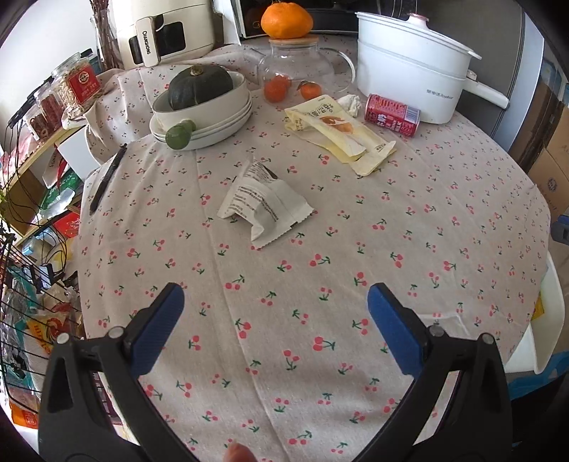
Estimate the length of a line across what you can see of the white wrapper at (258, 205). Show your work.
Physical span ≈ 7.4 cm
Endpoints: (232, 183), (288, 230)
Apparent span = √((288 − 232)² + (230 − 183)²) = 73 px
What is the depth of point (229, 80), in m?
0.265
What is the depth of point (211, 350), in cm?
14.9
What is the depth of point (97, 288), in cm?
17.8
